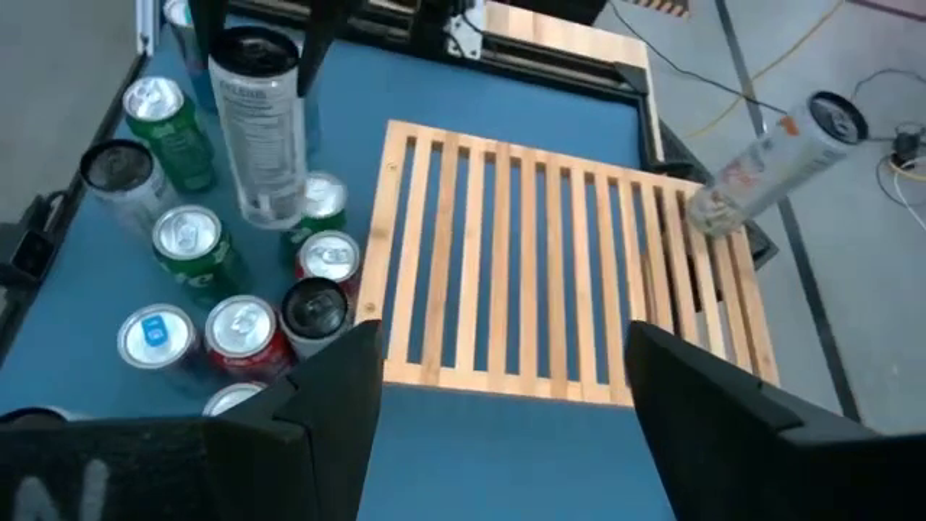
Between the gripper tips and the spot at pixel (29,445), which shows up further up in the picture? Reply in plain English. The gripper tips are further up in the picture.
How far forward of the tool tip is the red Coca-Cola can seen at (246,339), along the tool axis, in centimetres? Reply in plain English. The along-axis distance from the fingertips to the red Coca-Cola can seen at (246,339) works out to 24.2 centimetres.
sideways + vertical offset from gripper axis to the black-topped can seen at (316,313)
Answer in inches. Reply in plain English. To center the black-topped can seen at (316,313) on the tool axis, the gripper moves 5.3 inches left and 4.6 inches down.
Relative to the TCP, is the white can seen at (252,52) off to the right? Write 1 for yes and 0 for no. 0
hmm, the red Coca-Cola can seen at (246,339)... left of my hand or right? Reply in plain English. To line up with the red Coca-Cola can seen at (246,339), the gripper must shift left.
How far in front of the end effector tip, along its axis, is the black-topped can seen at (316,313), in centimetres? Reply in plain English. The remaining forward travel before the fingers are even with the black-topped can seen at (316,313) is 24.5 centimetres.
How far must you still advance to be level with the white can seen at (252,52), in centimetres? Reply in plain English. Along where the gripper points, the separation between its tips and the white can seen at (252,52) is 23.0 centimetres.
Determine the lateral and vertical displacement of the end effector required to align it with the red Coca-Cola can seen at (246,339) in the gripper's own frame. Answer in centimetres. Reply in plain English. The alignment correction needed for the red Coca-Cola can seen at (246,339) in the end effector's frame is 19.5 centimetres left and 13.9 centimetres down.
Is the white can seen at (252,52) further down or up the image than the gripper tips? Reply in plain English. The white can seen at (252,52) is further up in the image.
